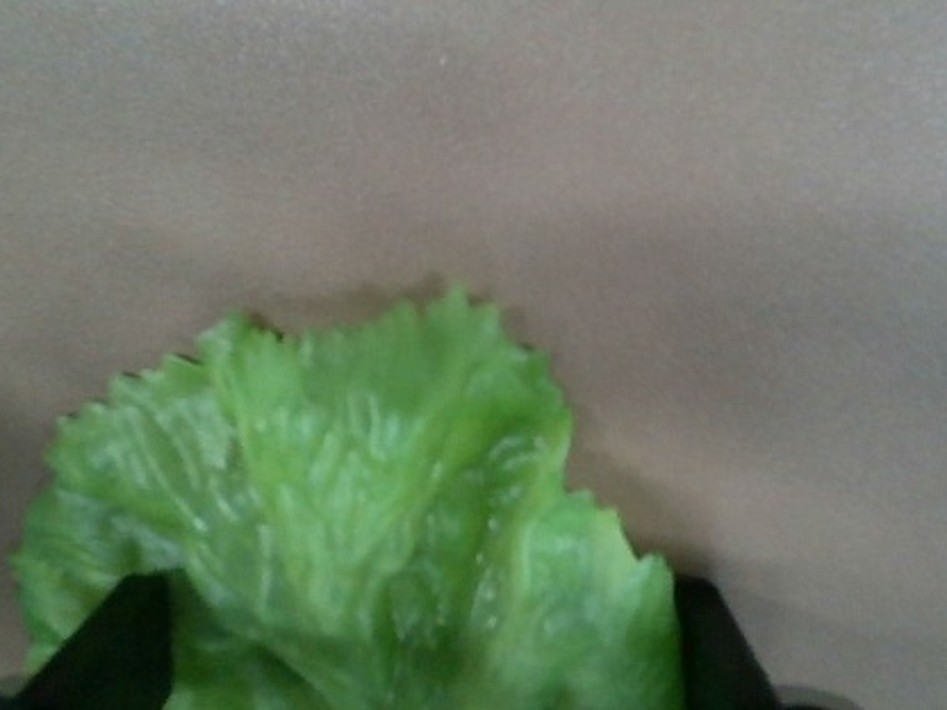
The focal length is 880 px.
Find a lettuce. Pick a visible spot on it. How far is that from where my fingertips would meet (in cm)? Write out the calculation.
Where the fingertips would meet: at (427, 604), depth ~ 16.4 cm
Lettuce: at (426, 638), depth ~ 12.7 cm
Ahead = object depth - fingertip depth = 12.7 - 16.4 = -3.7 cm
Right of the fingertips ~ 0.2 cm
Down from the fingertips ~ -0.8 cm
Distance = sqrt(ahead**2 + right**2 + down**2) = sqrt((-3.7)**2 + 0.2**2 + (-0.8)**2) = 3.8 cm
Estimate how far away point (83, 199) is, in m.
0.14
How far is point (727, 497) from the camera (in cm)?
13.9
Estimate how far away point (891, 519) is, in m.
0.14
